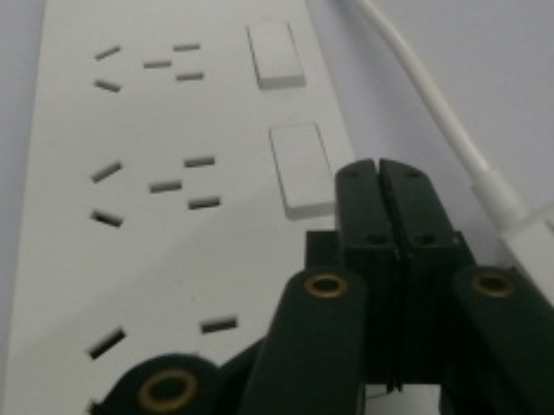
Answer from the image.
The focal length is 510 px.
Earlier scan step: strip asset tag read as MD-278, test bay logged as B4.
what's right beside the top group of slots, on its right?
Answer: a white rocker switch
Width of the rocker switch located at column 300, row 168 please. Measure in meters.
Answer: 0.013
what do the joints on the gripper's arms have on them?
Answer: They have round brass-coloured rings with dark centres.
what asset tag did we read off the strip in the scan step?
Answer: The asset tag was MD-278.
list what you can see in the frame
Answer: A white power strip with sockets and switches, a white cable and a black gripper.
